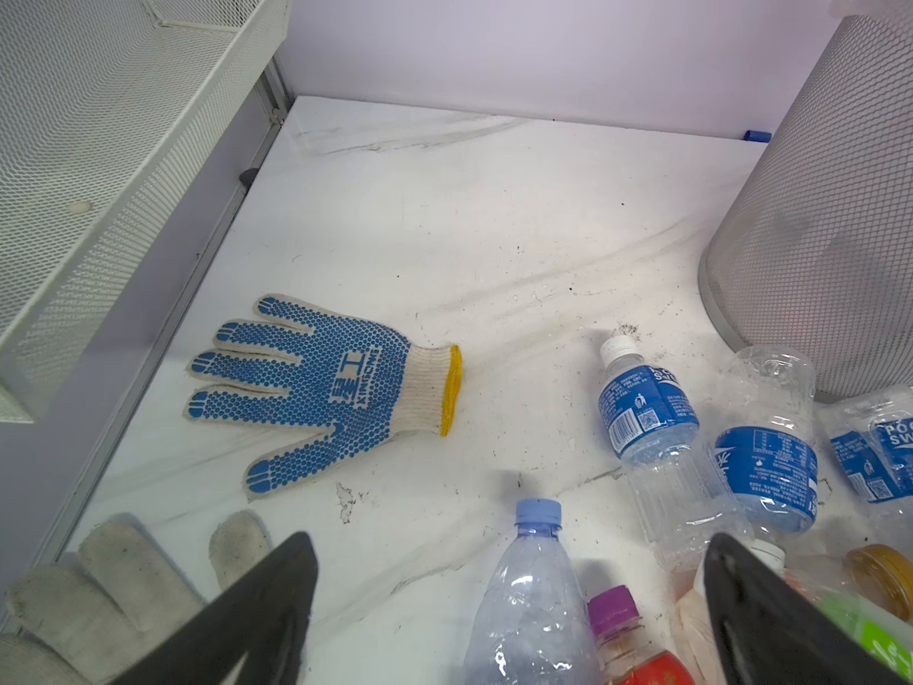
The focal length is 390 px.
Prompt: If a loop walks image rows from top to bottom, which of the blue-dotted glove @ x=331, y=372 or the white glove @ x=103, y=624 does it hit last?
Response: the white glove

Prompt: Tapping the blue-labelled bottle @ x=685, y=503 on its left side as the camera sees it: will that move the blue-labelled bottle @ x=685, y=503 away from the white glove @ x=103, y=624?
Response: yes

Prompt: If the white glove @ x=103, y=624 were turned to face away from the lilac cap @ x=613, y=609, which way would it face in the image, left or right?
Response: left

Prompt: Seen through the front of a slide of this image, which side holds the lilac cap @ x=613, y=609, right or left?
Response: right

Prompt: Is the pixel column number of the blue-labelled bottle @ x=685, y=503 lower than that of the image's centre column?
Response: no

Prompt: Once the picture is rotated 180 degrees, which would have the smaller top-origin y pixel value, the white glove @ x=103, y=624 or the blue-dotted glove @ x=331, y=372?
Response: the white glove

